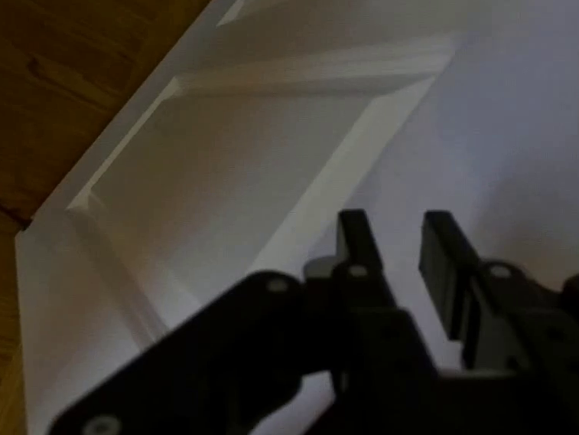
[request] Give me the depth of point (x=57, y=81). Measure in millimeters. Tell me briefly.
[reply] The depth of point (x=57, y=81) is 1106mm.
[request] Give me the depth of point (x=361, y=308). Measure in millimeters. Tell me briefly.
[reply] The depth of point (x=361, y=308) is 108mm.
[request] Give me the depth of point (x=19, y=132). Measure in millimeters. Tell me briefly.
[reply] The depth of point (x=19, y=132) is 1086mm.
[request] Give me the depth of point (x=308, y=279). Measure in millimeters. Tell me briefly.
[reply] The depth of point (x=308, y=279) is 132mm.
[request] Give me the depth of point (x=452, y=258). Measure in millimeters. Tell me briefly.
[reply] The depth of point (x=452, y=258) is 141mm.
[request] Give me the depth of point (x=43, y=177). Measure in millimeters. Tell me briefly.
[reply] The depth of point (x=43, y=177) is 1124mm.
